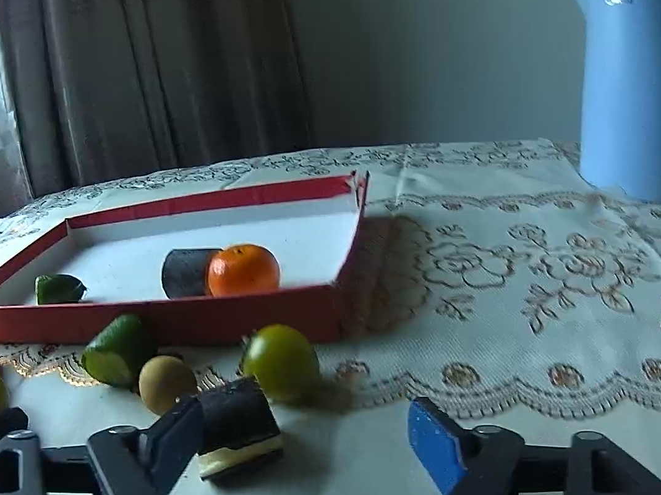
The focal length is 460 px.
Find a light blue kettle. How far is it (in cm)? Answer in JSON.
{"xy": [648, 136], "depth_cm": 33.0}
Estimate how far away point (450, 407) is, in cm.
19.0
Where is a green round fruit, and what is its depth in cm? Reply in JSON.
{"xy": [281, 359], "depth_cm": 19.5}
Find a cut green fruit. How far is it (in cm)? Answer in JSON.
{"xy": [119, 351], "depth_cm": 22.6}
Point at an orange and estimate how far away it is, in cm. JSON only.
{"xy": [243, 267], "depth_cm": 27.0}
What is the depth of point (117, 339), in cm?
22.9
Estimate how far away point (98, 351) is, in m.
0.23
